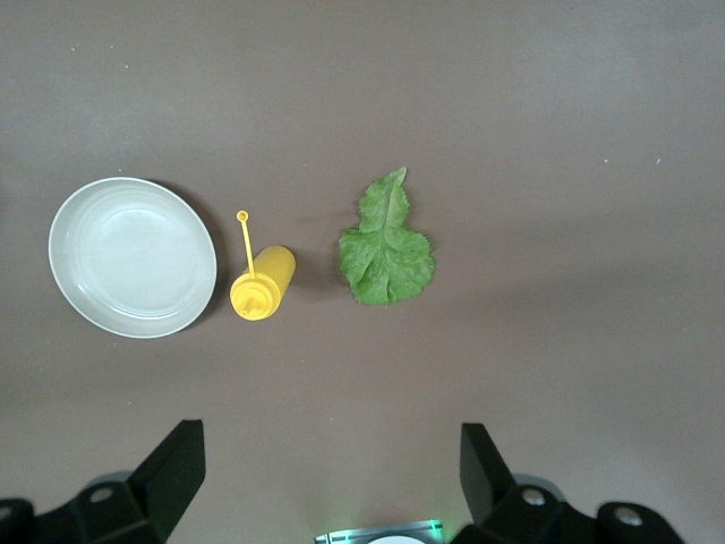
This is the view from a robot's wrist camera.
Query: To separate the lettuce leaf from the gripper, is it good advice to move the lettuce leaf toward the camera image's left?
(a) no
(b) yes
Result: a
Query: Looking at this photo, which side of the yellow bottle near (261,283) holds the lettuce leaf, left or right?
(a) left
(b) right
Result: b
